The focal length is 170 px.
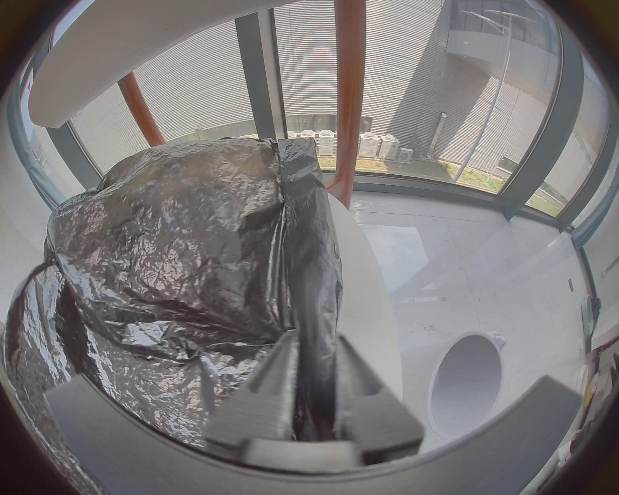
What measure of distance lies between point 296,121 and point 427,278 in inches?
33.10

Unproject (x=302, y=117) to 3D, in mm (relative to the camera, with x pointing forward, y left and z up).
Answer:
(597, 24, 551)

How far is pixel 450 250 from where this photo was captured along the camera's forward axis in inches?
25.08

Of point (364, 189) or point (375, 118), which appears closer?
point (375, 118)

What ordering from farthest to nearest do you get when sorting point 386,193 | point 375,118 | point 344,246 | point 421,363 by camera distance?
1. point 386,193
2. point 375,118
3. point 421,363
4. point 344,246

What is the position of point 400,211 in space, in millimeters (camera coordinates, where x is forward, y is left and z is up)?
(720, -432, 170)

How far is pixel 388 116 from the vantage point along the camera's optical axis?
1.841 feet

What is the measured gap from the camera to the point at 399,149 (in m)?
0.677

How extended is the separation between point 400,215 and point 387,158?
0.957 feet

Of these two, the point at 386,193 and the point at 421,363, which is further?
the point at 386,193

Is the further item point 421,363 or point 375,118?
point 375,118

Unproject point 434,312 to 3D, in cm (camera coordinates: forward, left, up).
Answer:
(50.2, -45.7, -23.3)

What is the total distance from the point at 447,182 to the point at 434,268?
1.833 feet

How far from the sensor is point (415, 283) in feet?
1.858

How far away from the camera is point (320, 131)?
0.649m

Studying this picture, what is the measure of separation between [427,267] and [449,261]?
0.141 m

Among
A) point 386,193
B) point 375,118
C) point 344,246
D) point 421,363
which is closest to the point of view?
point 344,246

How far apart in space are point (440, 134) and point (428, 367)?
96.9 centimetres

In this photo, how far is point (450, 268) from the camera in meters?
0.592

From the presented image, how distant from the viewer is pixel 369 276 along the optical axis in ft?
0.416

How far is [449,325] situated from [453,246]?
38.8 centimetres

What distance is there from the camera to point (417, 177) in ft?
2.540

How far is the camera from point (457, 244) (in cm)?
65.4
